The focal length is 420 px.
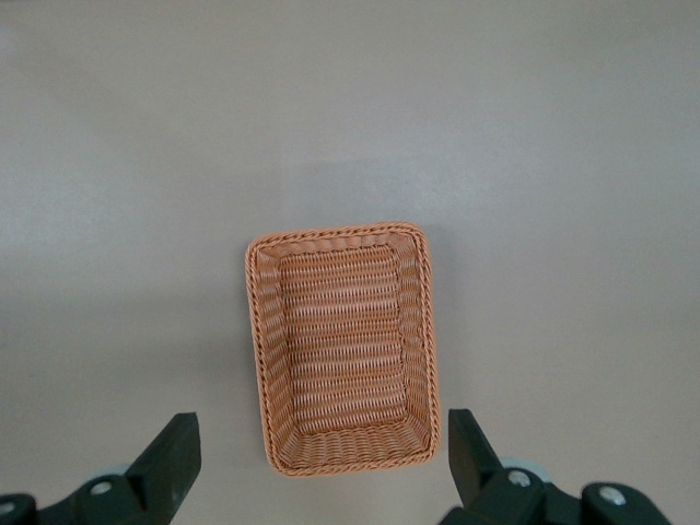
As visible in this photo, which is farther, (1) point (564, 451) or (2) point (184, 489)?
(1) point (564, 451)

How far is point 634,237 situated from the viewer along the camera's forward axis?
0.62 meters

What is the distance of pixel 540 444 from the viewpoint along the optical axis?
2.138 ft

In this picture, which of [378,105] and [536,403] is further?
[536,403]

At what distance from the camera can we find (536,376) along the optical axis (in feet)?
2.11

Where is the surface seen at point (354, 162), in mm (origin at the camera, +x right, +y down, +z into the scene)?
(3, -147, 612)

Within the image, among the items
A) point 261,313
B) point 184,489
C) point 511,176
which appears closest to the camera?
point 184,489

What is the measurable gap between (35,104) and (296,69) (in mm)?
378

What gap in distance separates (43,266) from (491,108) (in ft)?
2.29

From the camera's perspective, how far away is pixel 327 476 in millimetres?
651

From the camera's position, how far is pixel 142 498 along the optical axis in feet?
0.36

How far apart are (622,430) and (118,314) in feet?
2.60

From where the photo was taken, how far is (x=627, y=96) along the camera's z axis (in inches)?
23.88

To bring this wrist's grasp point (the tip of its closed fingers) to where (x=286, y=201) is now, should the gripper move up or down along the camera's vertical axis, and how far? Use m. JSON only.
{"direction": "up", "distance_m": 0.150}

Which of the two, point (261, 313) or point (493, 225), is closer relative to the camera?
point (261, 313)

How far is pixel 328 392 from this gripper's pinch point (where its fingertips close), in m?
0.49

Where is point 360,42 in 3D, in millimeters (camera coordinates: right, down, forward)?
(11, -315, 597)

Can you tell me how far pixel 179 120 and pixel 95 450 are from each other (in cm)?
51.4

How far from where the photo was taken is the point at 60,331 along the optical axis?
0.63 m

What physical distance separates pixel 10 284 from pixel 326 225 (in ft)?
1.57

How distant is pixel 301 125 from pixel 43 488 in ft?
2.22

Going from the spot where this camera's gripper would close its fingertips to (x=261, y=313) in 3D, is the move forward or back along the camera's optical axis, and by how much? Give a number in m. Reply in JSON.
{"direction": "forward", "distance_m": 0.415}

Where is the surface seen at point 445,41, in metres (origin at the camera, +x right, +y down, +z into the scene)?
(0.132, -0.318, 0.598)

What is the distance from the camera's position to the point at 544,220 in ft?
2.04

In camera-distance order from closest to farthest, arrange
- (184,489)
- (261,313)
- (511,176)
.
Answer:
1. (184,489)
2. (261,313)
3. (511,176)

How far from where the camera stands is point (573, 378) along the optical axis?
0.64m

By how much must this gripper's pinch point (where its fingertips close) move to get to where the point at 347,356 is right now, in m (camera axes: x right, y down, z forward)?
(0.003, 0.077, 0.469)
